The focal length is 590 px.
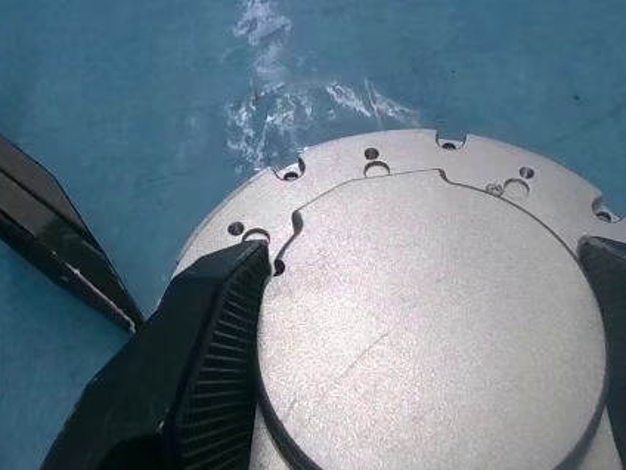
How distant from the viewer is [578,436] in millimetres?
83

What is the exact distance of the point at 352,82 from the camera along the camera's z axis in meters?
0.179

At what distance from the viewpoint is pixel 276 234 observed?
0.364 feet

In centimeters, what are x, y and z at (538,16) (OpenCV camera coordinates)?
(7.6, -7.4, 18.8)

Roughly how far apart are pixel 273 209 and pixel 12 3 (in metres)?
0.160

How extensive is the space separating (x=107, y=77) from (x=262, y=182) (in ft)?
0.315

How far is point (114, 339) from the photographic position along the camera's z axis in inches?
5.63

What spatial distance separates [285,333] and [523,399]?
0.122ft

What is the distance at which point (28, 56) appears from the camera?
196mm

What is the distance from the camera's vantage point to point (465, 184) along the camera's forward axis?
11.3cm

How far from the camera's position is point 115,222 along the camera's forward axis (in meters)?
0.159

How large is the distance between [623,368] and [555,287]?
0.052ft

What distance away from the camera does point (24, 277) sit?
0.153m

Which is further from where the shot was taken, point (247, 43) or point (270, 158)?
point (247, 43)

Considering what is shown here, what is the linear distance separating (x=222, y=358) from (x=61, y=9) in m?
0.178

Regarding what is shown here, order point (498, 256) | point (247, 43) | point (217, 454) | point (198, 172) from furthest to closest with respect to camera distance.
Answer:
point (247, 43)
point (198, 172)
point (498, 256)
point (217, 454)

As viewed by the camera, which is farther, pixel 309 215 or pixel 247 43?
pixel 247 43

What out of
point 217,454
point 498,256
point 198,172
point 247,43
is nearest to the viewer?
point 217,454

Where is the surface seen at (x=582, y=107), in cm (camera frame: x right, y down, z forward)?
(8.1, -3.8, 16.8)

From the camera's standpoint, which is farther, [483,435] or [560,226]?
[560,226]

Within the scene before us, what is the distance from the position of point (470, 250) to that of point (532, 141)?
0.257ft

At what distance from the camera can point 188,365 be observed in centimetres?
7.1

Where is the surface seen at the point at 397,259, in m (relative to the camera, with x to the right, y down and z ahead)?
(0.014, 0.004, 0.101)
